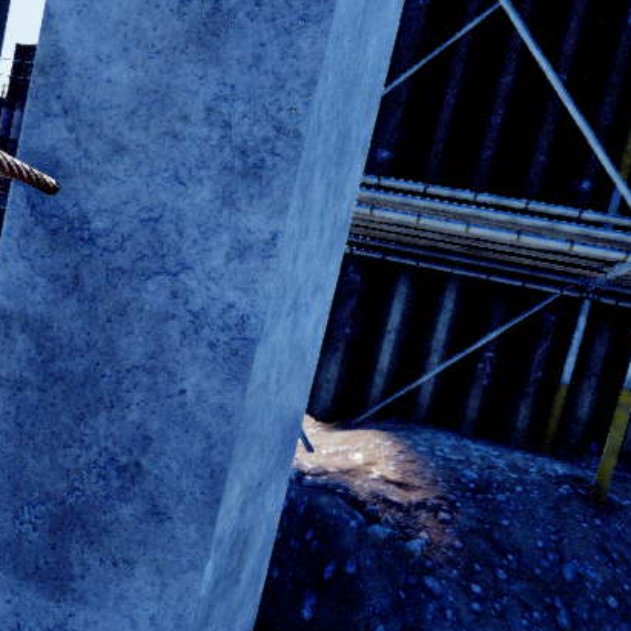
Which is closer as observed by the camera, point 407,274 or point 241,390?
point 241,390

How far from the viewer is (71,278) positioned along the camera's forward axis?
1.02m

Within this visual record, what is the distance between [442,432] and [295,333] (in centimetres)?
391

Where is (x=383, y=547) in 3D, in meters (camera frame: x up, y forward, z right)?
(-1.26, 2.52, 0.37)

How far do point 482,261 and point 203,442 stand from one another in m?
4.60

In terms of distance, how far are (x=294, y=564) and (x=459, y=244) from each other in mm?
3314

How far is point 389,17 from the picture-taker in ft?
4.69

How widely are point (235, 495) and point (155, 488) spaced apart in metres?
0.16

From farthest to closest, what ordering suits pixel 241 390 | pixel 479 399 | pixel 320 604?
pixel 479 399 > pixel 320 604 > pixel 241 390

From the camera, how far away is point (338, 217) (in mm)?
1359

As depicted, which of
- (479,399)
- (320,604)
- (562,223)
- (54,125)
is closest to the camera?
(54,125)

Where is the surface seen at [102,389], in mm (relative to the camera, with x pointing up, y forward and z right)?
(-153, 977, -432)

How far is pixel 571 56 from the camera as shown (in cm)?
525

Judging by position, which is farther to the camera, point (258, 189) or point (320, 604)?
point (320, 604)

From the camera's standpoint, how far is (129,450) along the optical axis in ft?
3.12

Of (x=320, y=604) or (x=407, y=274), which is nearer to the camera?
(x=320, y=604)

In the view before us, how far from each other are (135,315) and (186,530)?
17.1 inches

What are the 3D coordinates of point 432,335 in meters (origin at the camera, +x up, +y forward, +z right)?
(-0.24, 5.21, 1.23)

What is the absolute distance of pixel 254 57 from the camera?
3.24ft

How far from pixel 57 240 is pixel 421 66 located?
17.8 feet

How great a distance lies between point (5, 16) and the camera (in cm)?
1783

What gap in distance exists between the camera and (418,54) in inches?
220

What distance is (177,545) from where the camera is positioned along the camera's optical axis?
35.8 inches
